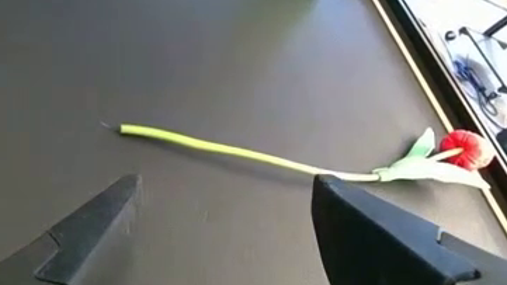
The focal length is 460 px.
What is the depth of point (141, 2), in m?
0.292
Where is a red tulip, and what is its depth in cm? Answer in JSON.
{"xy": [478, 152], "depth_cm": 37.1}
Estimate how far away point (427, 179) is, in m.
0.352
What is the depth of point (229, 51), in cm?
31.3
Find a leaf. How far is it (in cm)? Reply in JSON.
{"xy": [413, 169], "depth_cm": 31.9}
